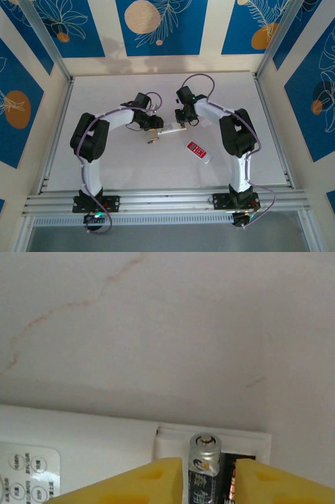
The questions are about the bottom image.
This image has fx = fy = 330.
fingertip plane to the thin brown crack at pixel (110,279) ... 4.9 centimeters
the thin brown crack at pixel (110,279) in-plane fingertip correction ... left by 3.6 centimeters and up by 4.4 centimeters
